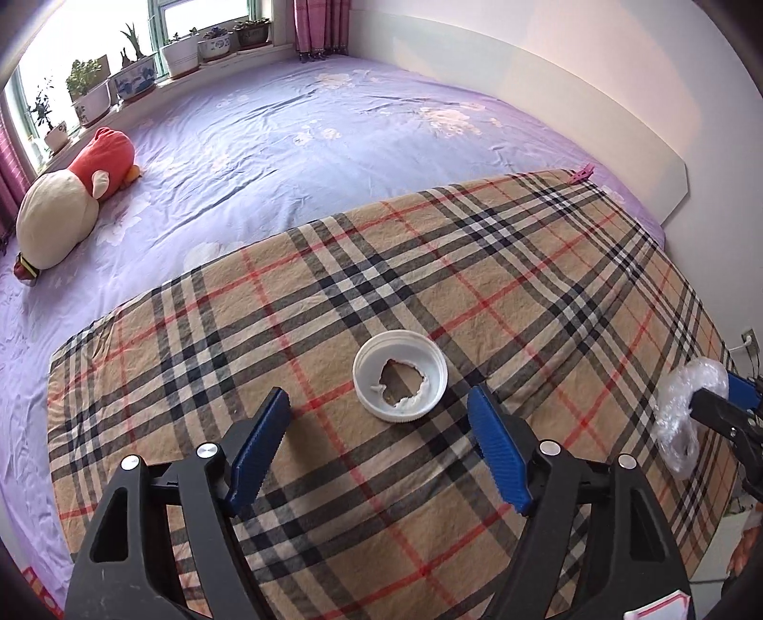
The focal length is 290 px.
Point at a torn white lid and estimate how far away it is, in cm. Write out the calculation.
Location: (414, 349)
Edges: (353, 376), (447, 376)
Size in the image = 447 - 353 = 94 px
Physical size ~ 4.0 cm
Depth = focal length * physical size / size in the image = 290 * 4.0 / 94 = 12.3 cm
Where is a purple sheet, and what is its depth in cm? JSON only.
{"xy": [271, 149], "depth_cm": 65.4}
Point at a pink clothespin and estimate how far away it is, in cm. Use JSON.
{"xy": [584, 175], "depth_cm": 26.4}
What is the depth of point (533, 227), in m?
0.19
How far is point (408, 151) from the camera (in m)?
0.67
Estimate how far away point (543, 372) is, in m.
0.13
